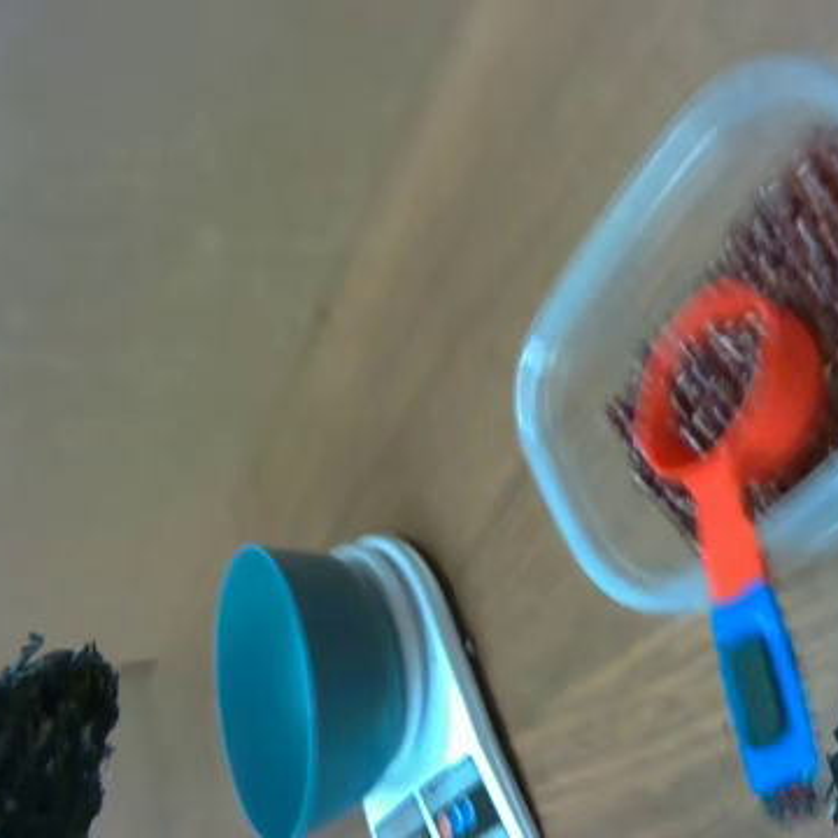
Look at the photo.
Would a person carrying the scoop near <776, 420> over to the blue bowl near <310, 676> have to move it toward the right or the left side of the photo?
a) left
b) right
a) left
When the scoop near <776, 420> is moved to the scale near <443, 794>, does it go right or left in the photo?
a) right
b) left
b) left
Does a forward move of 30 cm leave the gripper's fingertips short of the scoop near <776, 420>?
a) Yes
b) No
b) No
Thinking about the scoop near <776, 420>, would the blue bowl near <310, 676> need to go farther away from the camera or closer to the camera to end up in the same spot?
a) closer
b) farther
a) closer
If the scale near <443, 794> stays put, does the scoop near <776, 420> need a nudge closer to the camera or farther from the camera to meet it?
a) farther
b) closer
a) farther
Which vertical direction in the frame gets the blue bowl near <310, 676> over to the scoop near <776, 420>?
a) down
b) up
b) up
